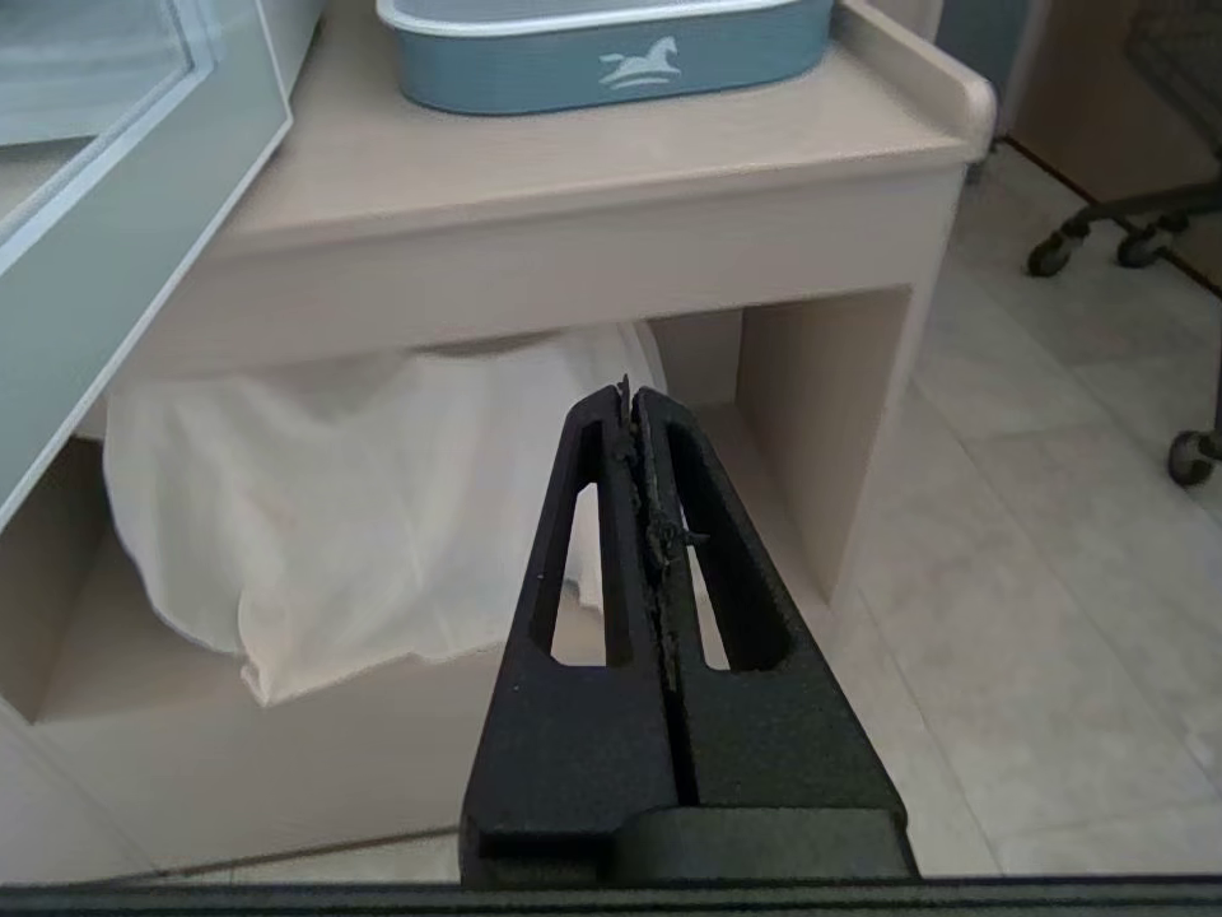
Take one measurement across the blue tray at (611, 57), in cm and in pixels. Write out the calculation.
Actual span ≈ 31.1 cm
Edge pixels: (397, 57), (822, 57)
Span in the image = 822 - 397 = 425 px
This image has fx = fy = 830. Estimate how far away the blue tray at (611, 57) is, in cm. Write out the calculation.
Depth = focal length · actual span / span in the image = 830 · 31.1 / 425 = 60.7 cm
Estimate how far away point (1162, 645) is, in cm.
123.7
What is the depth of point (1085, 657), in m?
1.228
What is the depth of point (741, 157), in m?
0.514
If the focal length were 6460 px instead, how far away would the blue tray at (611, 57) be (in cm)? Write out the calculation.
Depth = focal length · actual span / span in the image = 6460 · 31.1 / 425 = 472.7 cm
